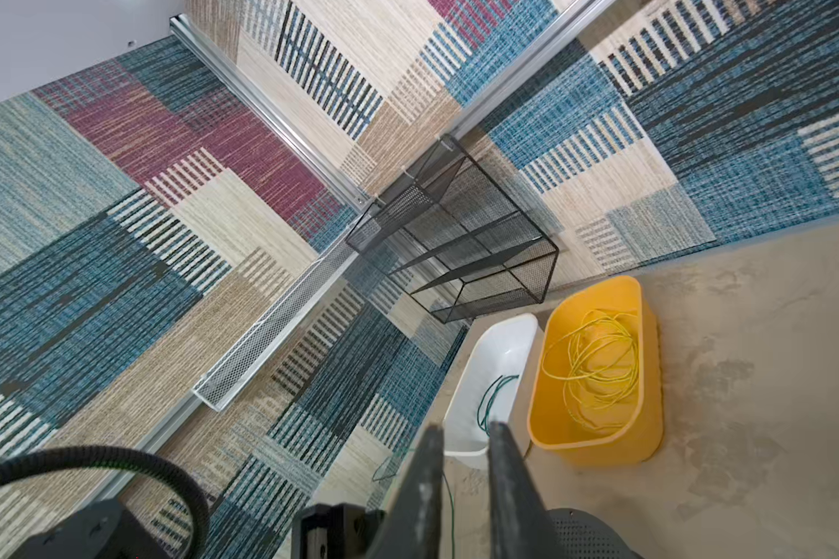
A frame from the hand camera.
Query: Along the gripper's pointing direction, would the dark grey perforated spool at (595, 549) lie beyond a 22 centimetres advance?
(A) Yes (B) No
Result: B
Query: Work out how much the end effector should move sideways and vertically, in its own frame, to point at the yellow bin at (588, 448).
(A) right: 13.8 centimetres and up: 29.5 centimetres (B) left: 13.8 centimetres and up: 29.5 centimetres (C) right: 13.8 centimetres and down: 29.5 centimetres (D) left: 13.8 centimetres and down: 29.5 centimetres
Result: C
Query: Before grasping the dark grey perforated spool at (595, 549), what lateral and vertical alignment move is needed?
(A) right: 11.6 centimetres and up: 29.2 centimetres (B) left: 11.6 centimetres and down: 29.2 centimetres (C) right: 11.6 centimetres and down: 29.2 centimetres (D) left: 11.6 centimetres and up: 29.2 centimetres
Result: C
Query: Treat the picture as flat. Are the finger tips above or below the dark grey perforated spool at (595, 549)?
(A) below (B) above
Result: B
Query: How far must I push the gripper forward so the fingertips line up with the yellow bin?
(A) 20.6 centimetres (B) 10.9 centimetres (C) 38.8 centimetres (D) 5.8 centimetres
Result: A
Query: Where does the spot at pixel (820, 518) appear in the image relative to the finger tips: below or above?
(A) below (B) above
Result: A
